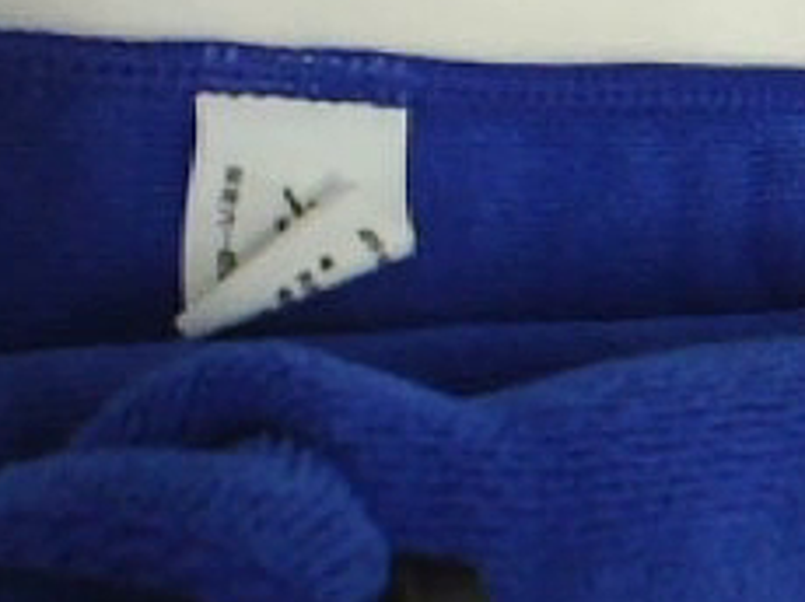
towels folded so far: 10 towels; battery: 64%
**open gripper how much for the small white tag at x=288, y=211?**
1.0 inches

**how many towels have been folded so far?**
10 towels have been folded so far.

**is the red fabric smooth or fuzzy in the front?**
the fabric is actually blue, and it looks fuzzy in the front.

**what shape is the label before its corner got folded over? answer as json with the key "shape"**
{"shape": "rectangle"}

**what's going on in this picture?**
it's a blurry close-up of some soft cloth with a folded-over care label sewn along its hem.

